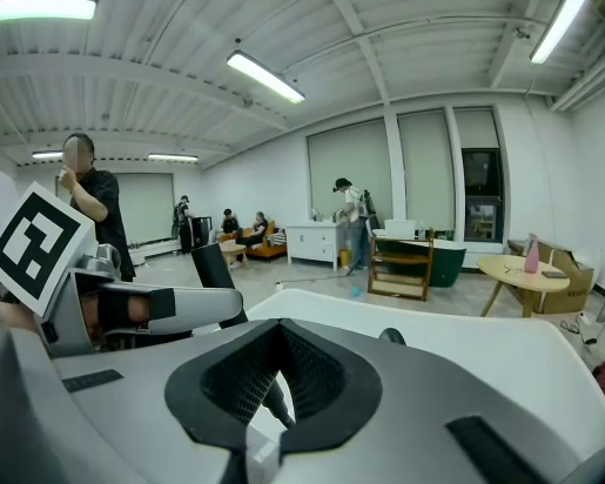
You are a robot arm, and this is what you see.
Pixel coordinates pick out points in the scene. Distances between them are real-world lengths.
1. What distance is there between pixel [154, 167] and pixel [209, 120]? Round it.
273 cm
2. How far apart, point to point, are pixel [206, 120] and pixel [259, 253]? Round it.
269 cm
3. Less than 600 cm from the camera: is that where pixel [259, 253] is? (yes/no)
yes
4. Depth to pixel [209, 120], please. Round it.
253 cm
5. Depth to pixel [206, 120], please. Round it.
250 cm
6. Would pixel [315, 254] be farther from the viewpoint than pixel [154, 167]? (yes/no)
no
